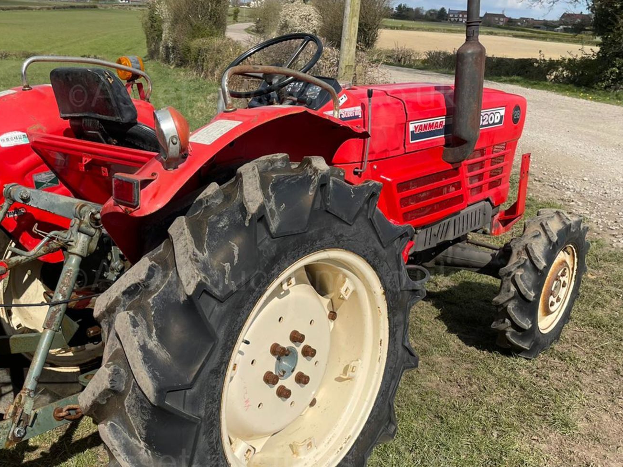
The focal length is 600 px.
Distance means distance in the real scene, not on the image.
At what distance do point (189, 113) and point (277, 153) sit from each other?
8546 mm

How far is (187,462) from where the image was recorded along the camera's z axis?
1424 mm

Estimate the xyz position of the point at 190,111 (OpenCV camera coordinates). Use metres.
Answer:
(-2.10, -2.09, 10.36)

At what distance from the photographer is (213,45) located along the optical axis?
53.9ft

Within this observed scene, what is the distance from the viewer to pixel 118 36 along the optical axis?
34.8 m

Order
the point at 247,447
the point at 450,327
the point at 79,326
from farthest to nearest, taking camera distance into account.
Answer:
the point at 450,327 > the point at 79,326 > the point at 247,447

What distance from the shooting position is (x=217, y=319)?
1.45 m

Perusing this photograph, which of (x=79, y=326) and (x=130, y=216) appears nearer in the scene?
(x=130, y=216)

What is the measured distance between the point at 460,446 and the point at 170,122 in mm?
1875

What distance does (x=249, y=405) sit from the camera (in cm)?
182

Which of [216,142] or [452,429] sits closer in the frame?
[216,142]

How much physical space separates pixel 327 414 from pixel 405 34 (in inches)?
1547

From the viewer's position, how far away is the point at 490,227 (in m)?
3.74

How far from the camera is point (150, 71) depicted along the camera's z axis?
18.7m

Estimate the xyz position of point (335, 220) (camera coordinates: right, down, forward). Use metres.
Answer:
(0.07, -0.04, 1.78)

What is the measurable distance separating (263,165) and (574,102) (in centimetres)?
1533

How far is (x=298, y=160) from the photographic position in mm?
2312

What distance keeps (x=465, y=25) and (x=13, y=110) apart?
1879mm

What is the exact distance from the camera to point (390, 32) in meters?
40.2

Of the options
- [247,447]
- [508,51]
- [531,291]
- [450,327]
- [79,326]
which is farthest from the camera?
[508,51]

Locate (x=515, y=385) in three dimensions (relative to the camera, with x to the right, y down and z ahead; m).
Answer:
(1.03, 0.77, 3.08)

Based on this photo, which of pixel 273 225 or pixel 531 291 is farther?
pixel 531 291

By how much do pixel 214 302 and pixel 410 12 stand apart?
66053 millimetres
